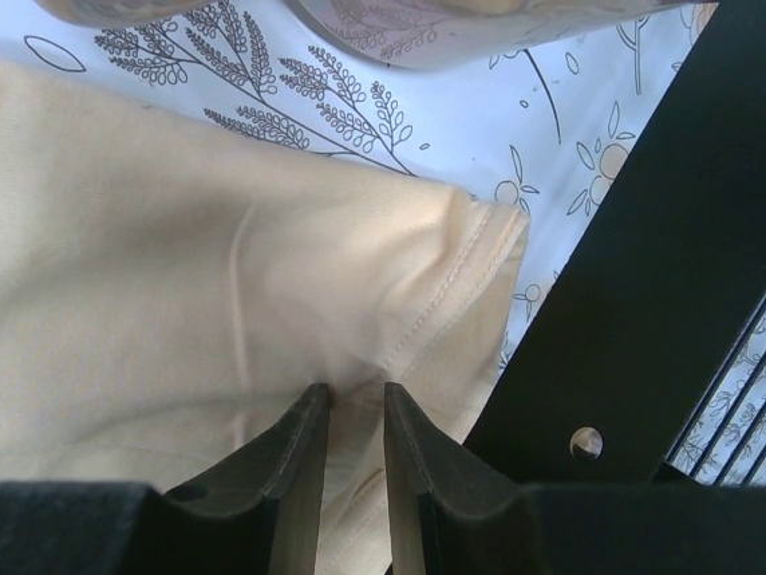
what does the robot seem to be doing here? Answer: picking up or folding cloth
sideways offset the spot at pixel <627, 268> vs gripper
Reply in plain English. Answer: Centering the tool tip on the spot at pixel <627, 268> calls for a sideways translation of 6.6 centimeters to the right.
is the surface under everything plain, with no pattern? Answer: no, it has line drawings of leaves and flowers on it.
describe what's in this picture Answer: a dark gripper is over a piece of beige fabric on a white surface with a plant-pattern print, with a black object with a round hole on the right and part of a shiny, see-through item at the top.
